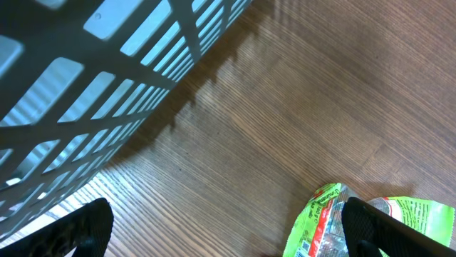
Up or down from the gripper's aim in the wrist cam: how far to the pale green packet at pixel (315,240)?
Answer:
0.151 m down.
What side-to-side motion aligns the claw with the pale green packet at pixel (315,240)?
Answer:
0.098 m right.
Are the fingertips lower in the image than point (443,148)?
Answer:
Yes.
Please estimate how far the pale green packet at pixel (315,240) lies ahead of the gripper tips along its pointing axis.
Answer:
0.105 m.
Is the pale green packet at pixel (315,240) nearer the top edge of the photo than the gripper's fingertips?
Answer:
No.
